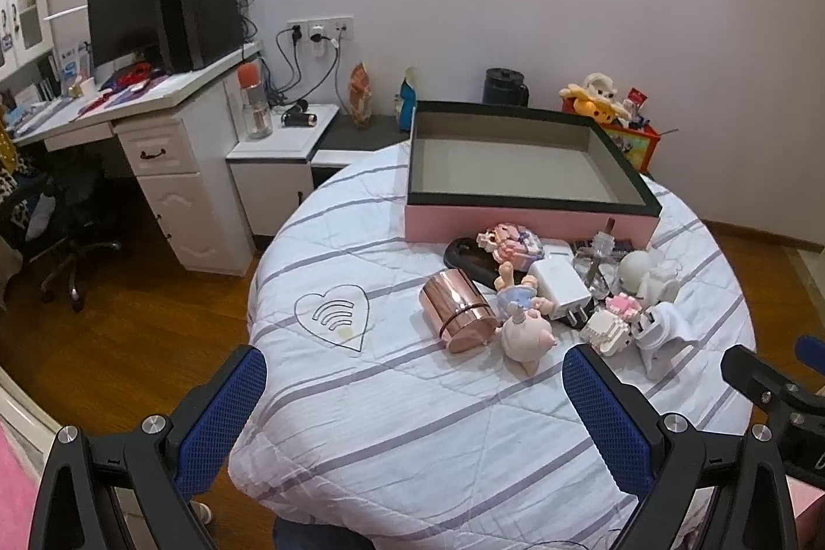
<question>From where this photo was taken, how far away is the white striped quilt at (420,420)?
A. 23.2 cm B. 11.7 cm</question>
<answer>A. 23.2 cm</answer>
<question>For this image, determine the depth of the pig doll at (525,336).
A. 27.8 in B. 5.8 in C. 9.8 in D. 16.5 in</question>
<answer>C. 9.8 in</answer>
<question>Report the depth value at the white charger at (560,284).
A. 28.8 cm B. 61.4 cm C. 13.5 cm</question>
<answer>A. 28.8 cm</answer>
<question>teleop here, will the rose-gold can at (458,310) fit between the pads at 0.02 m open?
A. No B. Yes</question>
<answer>A. No</answer>
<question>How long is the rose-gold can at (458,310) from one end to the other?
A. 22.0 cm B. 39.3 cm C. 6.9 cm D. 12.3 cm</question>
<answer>C. 6.9 cm</answer>
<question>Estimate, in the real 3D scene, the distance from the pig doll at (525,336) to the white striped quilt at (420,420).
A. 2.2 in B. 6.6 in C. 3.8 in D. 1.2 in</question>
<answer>C. 3.8 in</answer>
